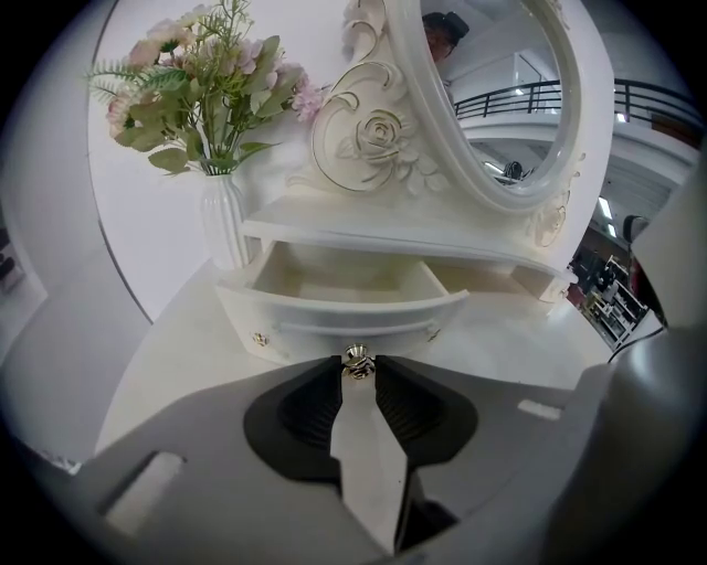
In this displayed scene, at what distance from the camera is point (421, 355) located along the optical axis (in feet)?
0.490

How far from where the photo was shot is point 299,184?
209 millimetres

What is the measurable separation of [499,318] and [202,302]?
0.422 metres

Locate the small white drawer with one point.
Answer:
(341, 305)

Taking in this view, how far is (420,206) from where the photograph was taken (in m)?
0.245

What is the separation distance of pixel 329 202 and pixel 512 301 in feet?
1.266

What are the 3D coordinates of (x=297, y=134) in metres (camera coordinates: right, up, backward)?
(-0.078, 0.194, -0.170)

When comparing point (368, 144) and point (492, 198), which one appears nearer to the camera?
point (368, 144)

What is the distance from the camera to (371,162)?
0.192 m

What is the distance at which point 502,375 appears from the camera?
0.135m

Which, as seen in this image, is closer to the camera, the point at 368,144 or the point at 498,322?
the point at 368,144

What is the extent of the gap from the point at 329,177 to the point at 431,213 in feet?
0.560

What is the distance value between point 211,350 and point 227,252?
0.404ft

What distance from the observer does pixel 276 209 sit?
15.8 centimetres

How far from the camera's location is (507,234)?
0.957 ft

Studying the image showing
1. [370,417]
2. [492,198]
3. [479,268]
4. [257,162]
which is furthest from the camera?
[479,268]

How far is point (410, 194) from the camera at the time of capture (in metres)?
0.232

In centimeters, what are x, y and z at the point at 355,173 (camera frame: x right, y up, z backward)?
(-0.3, 14.4, -20.1)
